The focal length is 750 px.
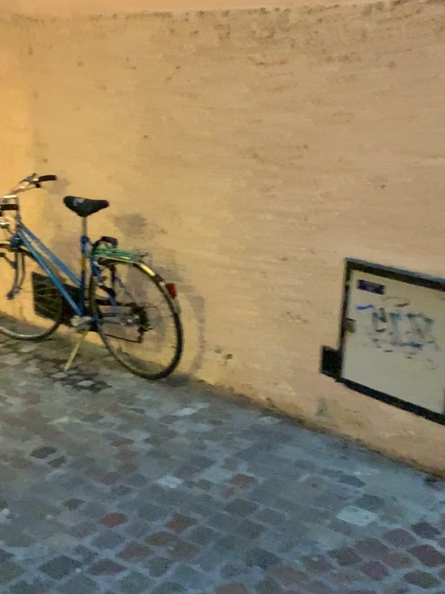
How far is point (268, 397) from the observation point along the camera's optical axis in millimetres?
3472

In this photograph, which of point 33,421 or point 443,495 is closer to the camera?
point 443,495

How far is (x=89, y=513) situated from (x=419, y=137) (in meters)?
1.74

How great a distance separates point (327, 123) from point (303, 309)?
0.79 metres

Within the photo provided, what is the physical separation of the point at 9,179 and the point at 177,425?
233cm

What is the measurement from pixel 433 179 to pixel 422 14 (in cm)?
56

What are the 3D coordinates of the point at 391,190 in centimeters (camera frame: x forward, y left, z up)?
(279, -63, 40)

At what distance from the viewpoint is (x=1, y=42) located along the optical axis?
15.0 ft

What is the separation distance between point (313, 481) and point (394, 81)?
1.49 metres

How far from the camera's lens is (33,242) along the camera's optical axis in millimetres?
4329

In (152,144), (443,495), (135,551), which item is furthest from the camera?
(152,144)

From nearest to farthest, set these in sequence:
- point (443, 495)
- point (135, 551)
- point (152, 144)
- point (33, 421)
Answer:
1. point (135, 551)
2. point (443, 495)
3. point (33, 421)
4. point (152, 144)

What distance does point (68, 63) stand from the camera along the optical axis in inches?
163

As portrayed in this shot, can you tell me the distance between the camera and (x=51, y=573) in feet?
7.18

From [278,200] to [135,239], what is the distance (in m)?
1.08

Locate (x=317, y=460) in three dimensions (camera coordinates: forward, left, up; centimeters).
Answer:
(296, -38, -65)

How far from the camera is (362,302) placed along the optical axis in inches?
117

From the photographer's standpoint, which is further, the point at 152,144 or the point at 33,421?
the point at 152,144

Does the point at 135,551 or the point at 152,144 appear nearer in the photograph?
the point at 135,551

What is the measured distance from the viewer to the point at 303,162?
10.1ft

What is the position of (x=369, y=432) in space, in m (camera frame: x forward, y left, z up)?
(3.05, -0.60, -0.55)

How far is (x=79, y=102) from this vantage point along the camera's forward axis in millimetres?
4147

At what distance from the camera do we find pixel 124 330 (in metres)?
4.21
